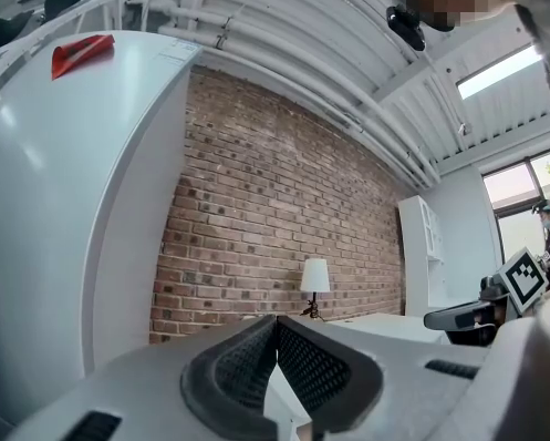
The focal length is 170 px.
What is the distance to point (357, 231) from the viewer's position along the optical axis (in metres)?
1.269

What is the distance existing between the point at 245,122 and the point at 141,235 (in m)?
0.991

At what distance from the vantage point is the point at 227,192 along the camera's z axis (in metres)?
0.856

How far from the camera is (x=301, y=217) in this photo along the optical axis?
1.034 m

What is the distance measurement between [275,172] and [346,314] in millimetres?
1074

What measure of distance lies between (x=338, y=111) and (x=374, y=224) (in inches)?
42.46

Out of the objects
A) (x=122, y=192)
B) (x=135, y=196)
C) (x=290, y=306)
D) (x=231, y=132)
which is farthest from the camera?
(x=231, y=132)

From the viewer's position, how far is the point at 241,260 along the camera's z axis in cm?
79.6

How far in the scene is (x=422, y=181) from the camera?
2.115 meters

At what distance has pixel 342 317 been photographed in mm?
986

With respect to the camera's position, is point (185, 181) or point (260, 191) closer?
point (185, 181)

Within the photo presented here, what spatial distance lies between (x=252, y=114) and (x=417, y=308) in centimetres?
218.3

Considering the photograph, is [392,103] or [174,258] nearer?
[174,258]

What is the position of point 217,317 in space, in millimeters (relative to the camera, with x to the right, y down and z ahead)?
(-265, 443, 668)

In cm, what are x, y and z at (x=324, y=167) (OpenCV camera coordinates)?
(39.0, -41.7, 127.3)

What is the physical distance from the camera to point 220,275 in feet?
2.397

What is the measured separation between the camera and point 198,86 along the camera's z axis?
0.949 m

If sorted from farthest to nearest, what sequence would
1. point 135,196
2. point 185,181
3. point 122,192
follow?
point 185,181 > point 135,196 > point 122,192

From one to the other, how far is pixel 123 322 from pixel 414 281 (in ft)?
6.672

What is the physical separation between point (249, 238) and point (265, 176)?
391mm

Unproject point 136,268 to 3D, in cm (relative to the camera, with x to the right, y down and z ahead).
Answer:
(-34.5, 11.4, 33.2)

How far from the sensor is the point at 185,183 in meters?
0.765

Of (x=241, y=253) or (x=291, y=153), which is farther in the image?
(x=291, y=153)
